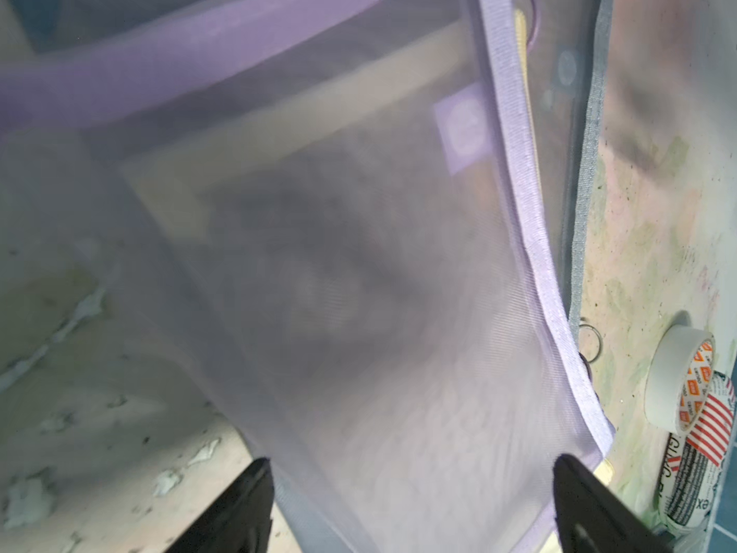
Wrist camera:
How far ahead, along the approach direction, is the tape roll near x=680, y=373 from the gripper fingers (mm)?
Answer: Along the gripper's pointing direction, the tape roll near x=680, y=373 lies ahead of the fingertips by 161 millimetres.
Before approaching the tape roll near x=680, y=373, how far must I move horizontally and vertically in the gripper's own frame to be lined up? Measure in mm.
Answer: To line the gripper up with the tape roll near x=680, y=373 in its own frame, it should move 224 millimetres to the right and 124 millimetres down.
